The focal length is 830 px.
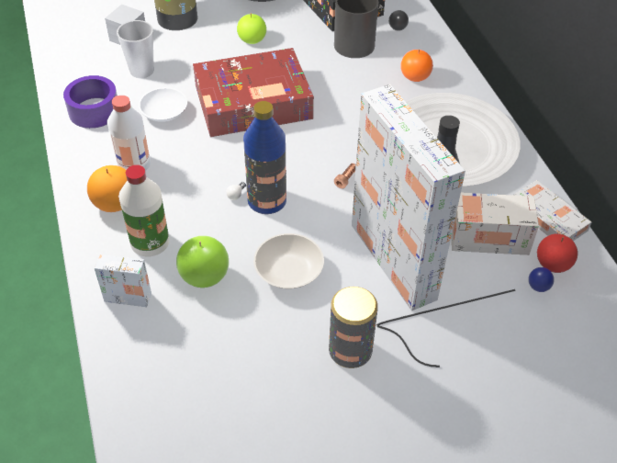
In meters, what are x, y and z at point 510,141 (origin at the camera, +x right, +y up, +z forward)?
(0.372, 0.167, 1.540)

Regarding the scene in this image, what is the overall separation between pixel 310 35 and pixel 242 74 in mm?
251

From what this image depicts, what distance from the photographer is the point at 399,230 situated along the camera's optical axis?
124.2 centimetres

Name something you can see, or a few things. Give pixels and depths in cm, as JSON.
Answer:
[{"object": "ball", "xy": [398, 20], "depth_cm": 175.5}, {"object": "cup", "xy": [138, 47], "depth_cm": 160.7}, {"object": "box", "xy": [404, 196], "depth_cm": 118.7}]

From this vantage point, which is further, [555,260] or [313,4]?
[313,4]

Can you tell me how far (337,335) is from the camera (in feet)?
3.890

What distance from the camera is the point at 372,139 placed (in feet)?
4.009

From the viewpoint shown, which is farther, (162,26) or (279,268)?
(162,26)

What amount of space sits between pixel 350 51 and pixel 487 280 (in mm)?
612

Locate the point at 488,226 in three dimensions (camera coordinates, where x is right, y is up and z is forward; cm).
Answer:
(28.9, 0.8, 133.6)

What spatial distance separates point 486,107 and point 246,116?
45.9 cm

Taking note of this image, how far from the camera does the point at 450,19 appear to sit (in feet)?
6.875

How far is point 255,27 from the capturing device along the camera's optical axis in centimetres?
171.0

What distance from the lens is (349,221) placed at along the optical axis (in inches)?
56.26

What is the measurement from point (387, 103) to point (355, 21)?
1.715ft

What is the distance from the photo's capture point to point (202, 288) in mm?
1333

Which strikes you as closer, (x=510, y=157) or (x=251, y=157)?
(x=251, y=157)

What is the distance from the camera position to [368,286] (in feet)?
4.395
